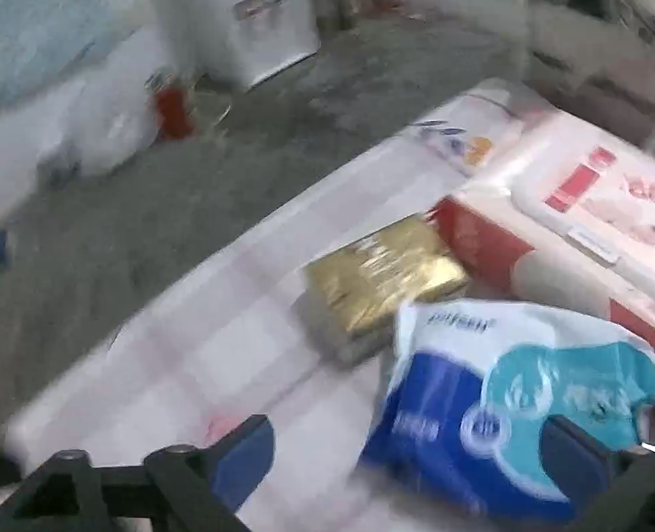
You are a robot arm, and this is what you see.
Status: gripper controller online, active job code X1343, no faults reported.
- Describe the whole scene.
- Several packaged items sit on a pale checked surface, with the dark tips of a gripper at the lower edge of the view. Beyond the surface is a grey floor with a white container and some blurry clutter.
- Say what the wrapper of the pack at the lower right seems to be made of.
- It seems to be made of soft, flexible plastic film.
- Quick sanity check: the spot at (x=618, y=245) more than 10 cm out from the camera? Return a boolean.
- True
- I'd like to know which is nearer the camera: the blue-and-white soft pack at (x=470, y=413) or the pale checked tabletop at (x=188, y=359).
- The blue-and-white soft pack
- Tell me the distance from the viewpoint to the spot at (x=473, y=437). I need it in cm.
- Roughly 17.9 cm
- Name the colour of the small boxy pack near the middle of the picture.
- Shiny gold
- is the gold pack at (x=386, y=278) nearer to camera compared to the spot at (x=46, y=175)
Return a boolean.
- True
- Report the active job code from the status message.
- X1343
